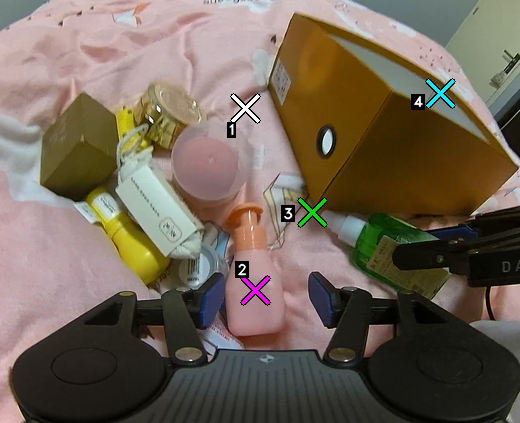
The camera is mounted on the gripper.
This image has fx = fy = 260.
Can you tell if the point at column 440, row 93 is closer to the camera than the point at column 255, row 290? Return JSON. {"answer": false}
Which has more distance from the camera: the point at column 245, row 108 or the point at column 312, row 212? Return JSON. {"answer": "point at column 245, row 108"}
